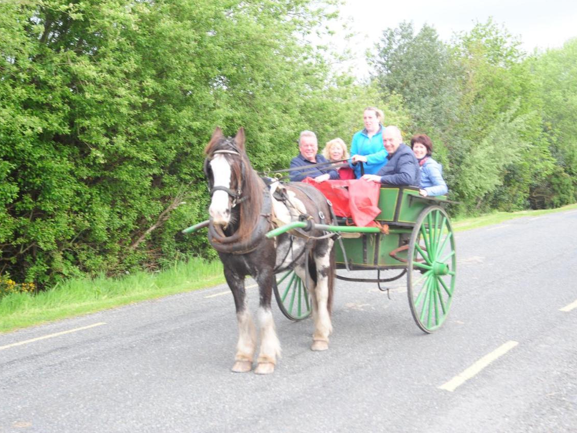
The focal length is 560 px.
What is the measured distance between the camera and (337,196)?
629 cm

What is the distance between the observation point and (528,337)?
596 centimetres

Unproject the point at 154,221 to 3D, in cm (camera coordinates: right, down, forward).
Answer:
(-269, 10, 1132)

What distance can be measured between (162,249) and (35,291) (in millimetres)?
2749

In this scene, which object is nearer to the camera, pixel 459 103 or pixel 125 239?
pixel 125 239

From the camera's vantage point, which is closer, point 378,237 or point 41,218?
point 378,237

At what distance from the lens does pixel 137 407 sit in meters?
4.25

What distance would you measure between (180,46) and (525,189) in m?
26.2

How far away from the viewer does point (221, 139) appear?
459 cm

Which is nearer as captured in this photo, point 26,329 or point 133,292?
point 26,329

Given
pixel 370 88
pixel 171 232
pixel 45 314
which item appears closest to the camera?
pixel 45 314

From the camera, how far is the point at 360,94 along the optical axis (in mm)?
16264

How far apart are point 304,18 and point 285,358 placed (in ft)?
34.8

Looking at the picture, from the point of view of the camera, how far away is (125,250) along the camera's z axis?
1078cm

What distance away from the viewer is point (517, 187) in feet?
100.0

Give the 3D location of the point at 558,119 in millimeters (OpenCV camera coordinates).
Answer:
(19395, -6943, 40322)

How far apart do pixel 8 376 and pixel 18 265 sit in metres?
5.06

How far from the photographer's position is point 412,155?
6.14 metres

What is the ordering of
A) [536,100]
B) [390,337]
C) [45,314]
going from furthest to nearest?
[536,100] > [45,314] > [390,337]

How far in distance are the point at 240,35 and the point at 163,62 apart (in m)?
1.76

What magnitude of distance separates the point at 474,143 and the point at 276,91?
15656 millimetres

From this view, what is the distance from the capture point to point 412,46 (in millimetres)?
24884

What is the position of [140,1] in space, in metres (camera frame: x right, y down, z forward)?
(-2.52, -3.65, 9.58)
